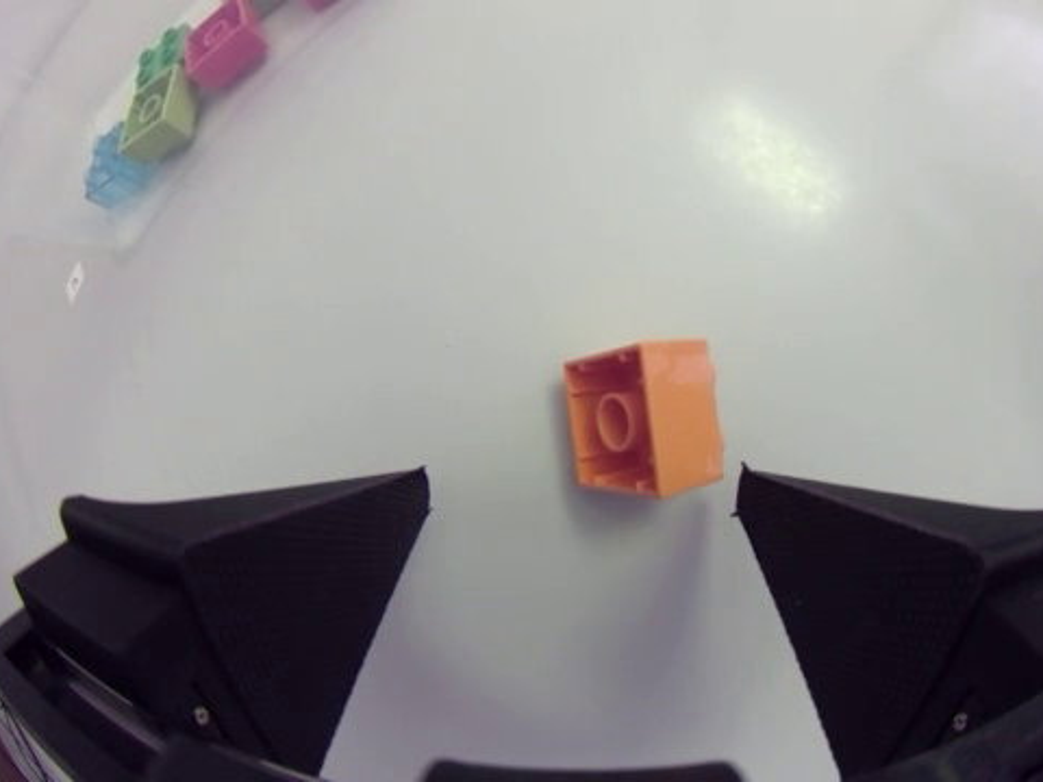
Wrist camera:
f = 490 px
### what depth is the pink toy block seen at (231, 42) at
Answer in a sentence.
The camera depth at the pink toy block seen at (231, 42) is 12.2 cm.

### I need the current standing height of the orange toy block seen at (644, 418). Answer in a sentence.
In this pose, the height of the orange toy block seen at (644, 418) is 3.3 cm.

